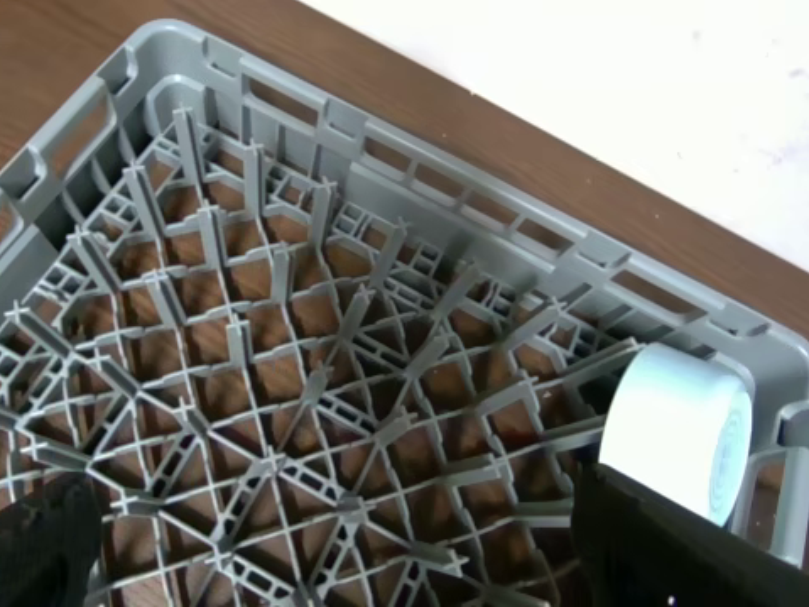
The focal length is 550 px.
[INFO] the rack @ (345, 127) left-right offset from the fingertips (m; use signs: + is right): +0.01
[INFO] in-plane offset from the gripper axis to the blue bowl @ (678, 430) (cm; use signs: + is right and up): +19, -12
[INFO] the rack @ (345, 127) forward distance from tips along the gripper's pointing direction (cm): 32
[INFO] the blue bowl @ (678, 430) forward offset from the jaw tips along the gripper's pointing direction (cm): 17
